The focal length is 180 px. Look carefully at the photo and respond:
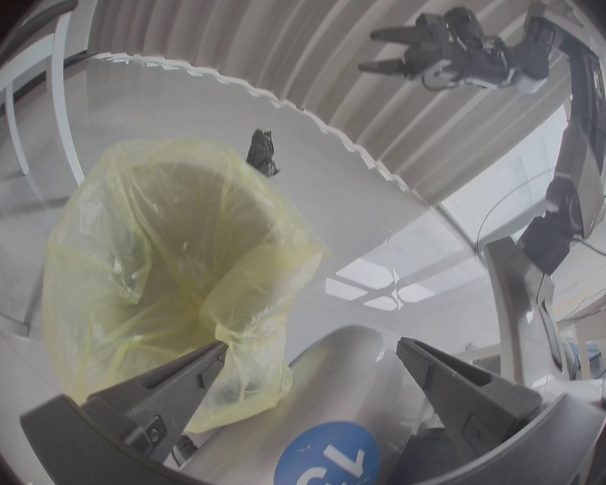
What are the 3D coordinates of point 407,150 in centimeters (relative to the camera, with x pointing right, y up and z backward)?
(75.3, 67.8, -114.2)

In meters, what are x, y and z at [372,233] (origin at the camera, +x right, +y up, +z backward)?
(0.297, 0.041, -0.754)

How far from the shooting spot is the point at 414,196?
4.416 feet

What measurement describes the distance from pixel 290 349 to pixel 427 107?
1491mm

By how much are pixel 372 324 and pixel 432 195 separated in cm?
133.6

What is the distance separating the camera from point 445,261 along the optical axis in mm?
1078

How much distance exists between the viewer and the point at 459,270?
119.2 cm

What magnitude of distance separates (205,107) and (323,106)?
778mm

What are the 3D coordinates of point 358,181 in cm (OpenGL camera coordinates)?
(29.9, 33.5, -94.9)

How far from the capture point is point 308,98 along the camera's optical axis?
103.0 centimetres

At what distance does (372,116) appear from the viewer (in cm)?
101.1

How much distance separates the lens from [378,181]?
1.094m

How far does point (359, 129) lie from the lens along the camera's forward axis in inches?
43.53

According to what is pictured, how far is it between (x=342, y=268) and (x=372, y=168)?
919 mm

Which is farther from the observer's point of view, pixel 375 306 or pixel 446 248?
pixel 446 248

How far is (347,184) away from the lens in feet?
2.841

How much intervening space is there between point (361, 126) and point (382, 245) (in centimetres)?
87.1

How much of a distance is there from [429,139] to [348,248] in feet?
3.662

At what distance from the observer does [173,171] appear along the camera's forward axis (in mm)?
180

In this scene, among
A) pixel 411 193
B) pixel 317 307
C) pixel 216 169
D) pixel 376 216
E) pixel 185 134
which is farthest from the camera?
pixel 411 193

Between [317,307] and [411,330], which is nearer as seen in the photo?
[317,307]

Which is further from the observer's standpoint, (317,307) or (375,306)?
(375,306)

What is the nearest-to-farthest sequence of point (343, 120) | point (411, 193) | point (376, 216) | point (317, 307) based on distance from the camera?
1. point (317, 307)
2. point (376, 216)
3. point (343, 120)
4. point (411, 193)
